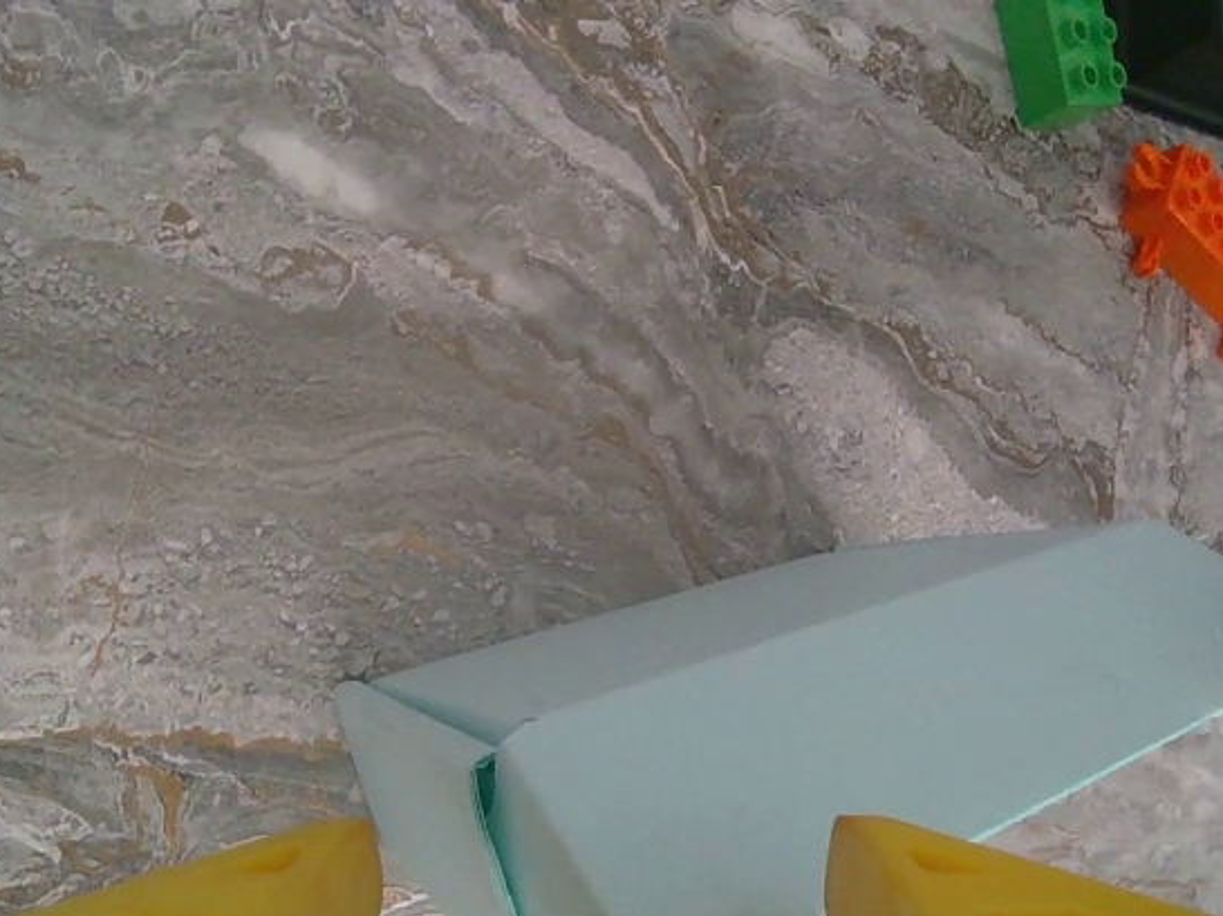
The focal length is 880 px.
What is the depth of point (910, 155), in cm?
29.8
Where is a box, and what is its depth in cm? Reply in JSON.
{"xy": [847, 751], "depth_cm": 12.3}
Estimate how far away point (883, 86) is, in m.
0.29
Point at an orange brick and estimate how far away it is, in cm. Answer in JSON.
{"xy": [1217, 236], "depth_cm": 34.3}
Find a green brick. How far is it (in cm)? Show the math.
Location: (1060, 57)
Edge pixels: (1009, 68), (1114, 46)
Size in pixels = √((1114 - 1009)² + (68 - 46)²) = 107 px
Physical size ≈ 3.8 cm
Distance from the camera = focal length · physical size / size in pixels = 880 · 3.8 / 107 = 31.3 cm
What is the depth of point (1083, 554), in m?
0.17
